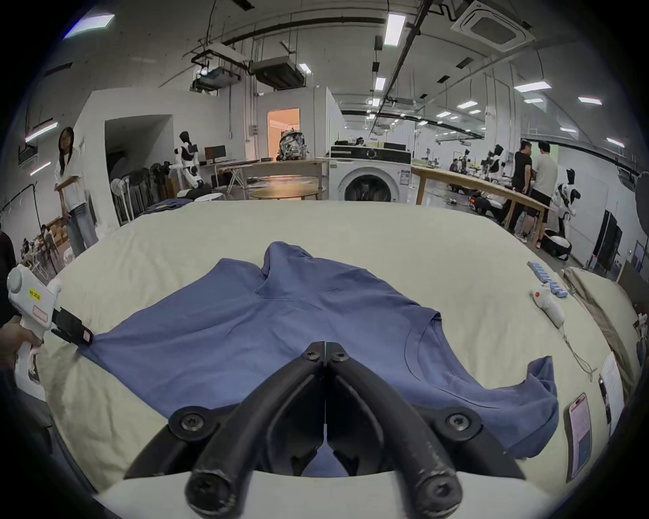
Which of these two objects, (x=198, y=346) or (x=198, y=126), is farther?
(x=198, y=126)

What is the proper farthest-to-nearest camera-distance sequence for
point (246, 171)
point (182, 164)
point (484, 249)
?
1. point (182, 164)
2. point (246, 171)
3. point (484, 249)

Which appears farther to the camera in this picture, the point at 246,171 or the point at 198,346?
the point at 246,171

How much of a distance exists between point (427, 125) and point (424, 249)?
26.700ft

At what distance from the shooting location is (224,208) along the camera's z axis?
2.638 ft

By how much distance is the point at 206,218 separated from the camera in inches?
27.02

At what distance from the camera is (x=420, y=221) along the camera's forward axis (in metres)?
0.65

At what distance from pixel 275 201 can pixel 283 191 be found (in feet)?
3.02

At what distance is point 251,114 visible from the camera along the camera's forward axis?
467.2cm

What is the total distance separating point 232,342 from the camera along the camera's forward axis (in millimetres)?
234

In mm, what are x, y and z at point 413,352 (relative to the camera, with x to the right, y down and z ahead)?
(118, 124, 219)

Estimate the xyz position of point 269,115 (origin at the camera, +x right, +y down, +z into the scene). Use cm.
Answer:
(-181.9, -475.8, 499.9)

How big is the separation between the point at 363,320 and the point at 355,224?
39.1 centimetres

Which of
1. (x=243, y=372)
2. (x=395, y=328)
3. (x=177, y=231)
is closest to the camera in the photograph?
(x=243, y=372)

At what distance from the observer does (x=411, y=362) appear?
0.681 feet

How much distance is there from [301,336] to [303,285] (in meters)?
0.10

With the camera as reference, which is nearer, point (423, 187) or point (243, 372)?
point (243, 372)

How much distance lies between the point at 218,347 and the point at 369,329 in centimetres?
21.5

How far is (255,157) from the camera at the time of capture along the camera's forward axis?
5503 mm

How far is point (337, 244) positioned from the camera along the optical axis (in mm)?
481

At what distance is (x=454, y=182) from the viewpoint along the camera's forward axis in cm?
115.0

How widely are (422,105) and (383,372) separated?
8914mm

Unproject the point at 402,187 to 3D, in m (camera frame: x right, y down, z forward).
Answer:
(0.563, -0.517, 1.250)
